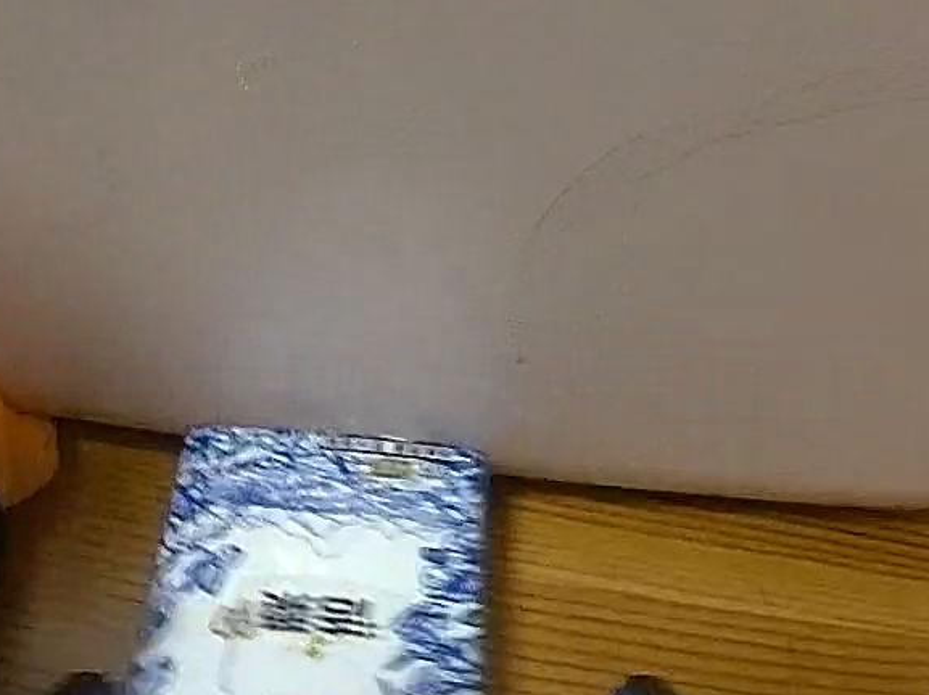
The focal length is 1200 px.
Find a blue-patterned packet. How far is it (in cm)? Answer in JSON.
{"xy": [305, 682], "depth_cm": 13.9}
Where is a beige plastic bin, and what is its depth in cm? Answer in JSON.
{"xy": [572, 44], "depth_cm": 13.0}
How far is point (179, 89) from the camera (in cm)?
14.2
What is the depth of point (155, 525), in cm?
19.6
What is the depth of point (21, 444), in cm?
18.8
